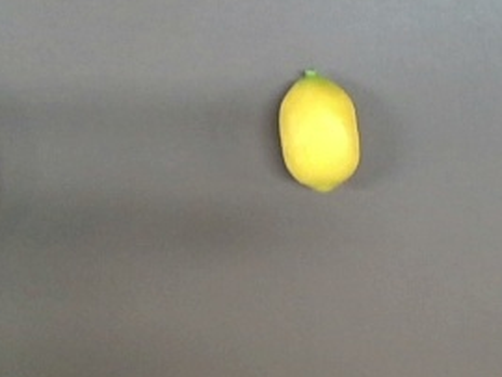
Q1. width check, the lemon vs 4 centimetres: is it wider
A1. yes

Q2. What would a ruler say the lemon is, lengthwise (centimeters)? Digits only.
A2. 9.1

